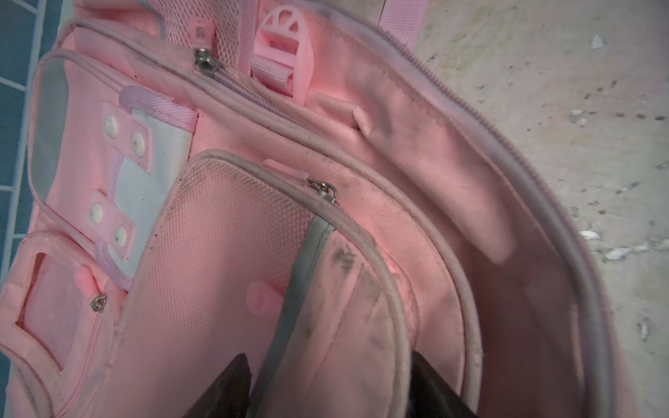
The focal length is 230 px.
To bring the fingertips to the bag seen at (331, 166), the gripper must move 0 inches right, 3 inches up and 1 inch forward.
